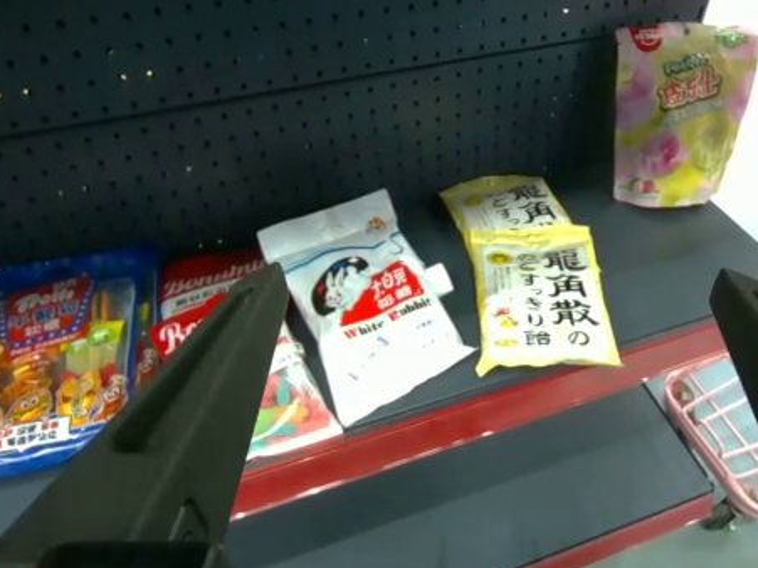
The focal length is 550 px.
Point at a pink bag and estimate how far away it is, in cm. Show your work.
Pixel: (683, 108)
Edges: (616, 114), (742, 116)
Span in pixels = √((742 − 616)² + (116 − 114)²) = 126 px
Physical span ≈ 15.0 cm
Depth = focal length × physical span ÷ span in pixels = 550 × 15.0 ÷ 126 = 65.5 cm
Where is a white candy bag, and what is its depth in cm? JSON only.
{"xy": [365, 301], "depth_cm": 51.7}
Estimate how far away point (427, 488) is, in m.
0.85
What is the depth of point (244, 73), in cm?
51.5
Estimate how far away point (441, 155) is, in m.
0.65
